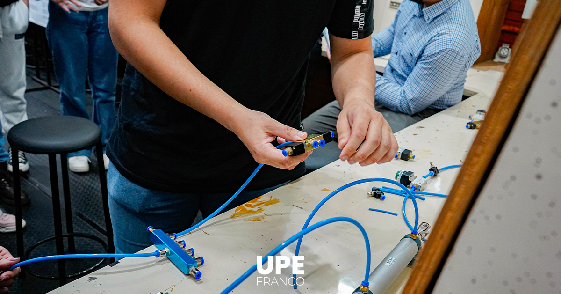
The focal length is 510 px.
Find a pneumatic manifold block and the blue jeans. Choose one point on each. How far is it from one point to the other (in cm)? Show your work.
Pneumatic manifold block: at (308, 143), depth: about 89.3 cm
Blue jeans: at (159, 209), depth: about 105.7 cm
Gap in the image plane: about 32.8 cm
Depth gap = 105.7 - 89.3 = 16.4 cm
Distance = sqrt(gap in the image plane^2 + depth gap^2) = sqrt(32.8^2 + 16.4^2) = 36.7 cm
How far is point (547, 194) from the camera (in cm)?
45.7
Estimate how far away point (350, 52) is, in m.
1.13
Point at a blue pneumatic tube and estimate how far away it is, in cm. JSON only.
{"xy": [82, 256], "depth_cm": 88.4}
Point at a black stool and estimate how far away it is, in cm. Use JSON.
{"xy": [51, 145], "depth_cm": 155.6}
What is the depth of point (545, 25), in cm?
44.1
